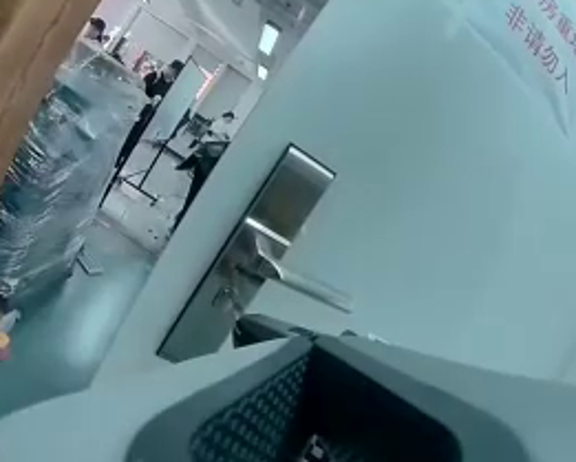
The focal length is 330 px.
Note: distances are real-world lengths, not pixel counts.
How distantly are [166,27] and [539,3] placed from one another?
187.43 inches

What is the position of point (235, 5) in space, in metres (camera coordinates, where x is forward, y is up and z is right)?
(3.267, 2.565, -0.632)

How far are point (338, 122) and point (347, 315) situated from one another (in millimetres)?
267

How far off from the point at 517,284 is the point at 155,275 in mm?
577

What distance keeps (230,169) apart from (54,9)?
33.0 centimetres

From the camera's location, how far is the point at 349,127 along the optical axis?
39.0 cm

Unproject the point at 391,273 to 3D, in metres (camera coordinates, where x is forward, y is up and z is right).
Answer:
(0.463, -0.061, 0.146)

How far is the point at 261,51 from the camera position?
360.1cm

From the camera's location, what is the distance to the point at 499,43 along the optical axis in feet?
1.26

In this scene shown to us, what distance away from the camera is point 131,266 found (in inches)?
86.42

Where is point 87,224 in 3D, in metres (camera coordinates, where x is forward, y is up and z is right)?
(1.339, 0.010, -0.874)

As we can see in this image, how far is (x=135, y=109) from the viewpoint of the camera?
1.18 meters

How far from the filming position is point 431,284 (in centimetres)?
48.1

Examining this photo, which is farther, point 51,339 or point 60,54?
point 51,339

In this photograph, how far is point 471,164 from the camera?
433 millimetres

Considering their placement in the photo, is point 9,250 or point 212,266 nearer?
point 212,266

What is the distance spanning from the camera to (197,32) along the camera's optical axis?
3929mm

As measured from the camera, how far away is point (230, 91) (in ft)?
13.37

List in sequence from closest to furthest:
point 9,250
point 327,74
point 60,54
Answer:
1. point 327,74
2. point 60,54
3. point 9,250

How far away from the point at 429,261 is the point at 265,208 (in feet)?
0.83

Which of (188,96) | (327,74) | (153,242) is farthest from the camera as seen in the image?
(188,96)

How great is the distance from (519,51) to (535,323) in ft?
1.64

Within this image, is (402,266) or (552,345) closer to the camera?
(402,266)
